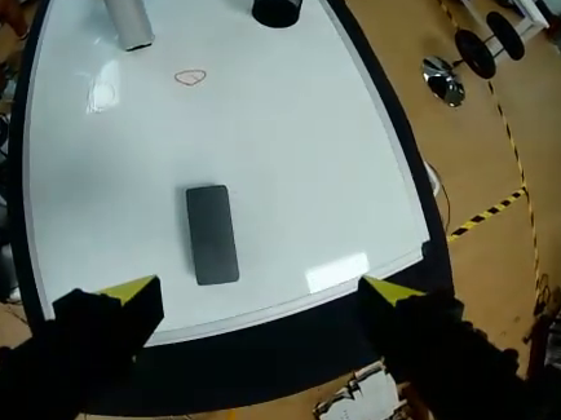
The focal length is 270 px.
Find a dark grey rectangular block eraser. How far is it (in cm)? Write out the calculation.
Pixel: (207, 202)
Edges: (205, 188), (218, 284)
Span in the image = √((218 − 205)² + (284 − 188)²) = 97 px
True span ≈ 10.8 cm
Distance = focal length × true span ÷ span in the image = 270 × 10.8 ÷ 97 = 30.1 cm
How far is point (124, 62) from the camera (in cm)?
37.2
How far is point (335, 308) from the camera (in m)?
0.319
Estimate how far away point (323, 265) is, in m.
0.329
